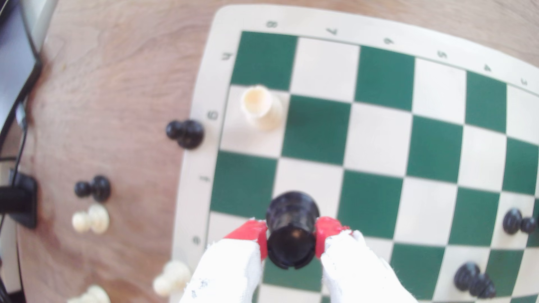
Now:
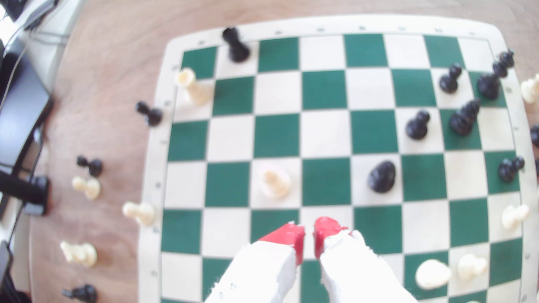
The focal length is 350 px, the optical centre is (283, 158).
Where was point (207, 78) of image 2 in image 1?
[279, 90]
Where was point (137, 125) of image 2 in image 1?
[162, 138]
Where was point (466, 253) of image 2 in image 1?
out of view
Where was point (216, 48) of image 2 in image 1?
[294, 39]
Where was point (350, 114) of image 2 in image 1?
[457, 191]
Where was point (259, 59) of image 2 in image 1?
[358, 77]
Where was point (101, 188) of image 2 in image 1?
[111, 220]
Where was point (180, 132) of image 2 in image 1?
[231, 168]
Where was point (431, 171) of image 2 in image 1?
[508, 265]
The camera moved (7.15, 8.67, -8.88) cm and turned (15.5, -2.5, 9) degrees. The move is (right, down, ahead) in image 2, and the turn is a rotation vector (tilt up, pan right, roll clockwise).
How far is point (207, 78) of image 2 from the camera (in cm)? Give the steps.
Match in image 1: (279, 90)
Lens distortion: small
Without the rotation = (279, 90) rotated by (-15.5, 2.5, -9) degrees = (291, 185)
Shift in y = 185 - 78 = 107 px
Pixels from centre = 185 - 158 = 27 px
Depth = (focal length * move down - pixels from centre * move ahead) / shift = (350 * 8.67 - 27 * (-8.88)) / 107 = (3034.5 - (-239.76)) / 107 = 3274.26 / 107 = 30.6 cm
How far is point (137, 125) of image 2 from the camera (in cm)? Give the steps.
Match in image 1: (162, 138)
Lens distortion: too large to triangulate
Estimated depth ~ 29.7 cm
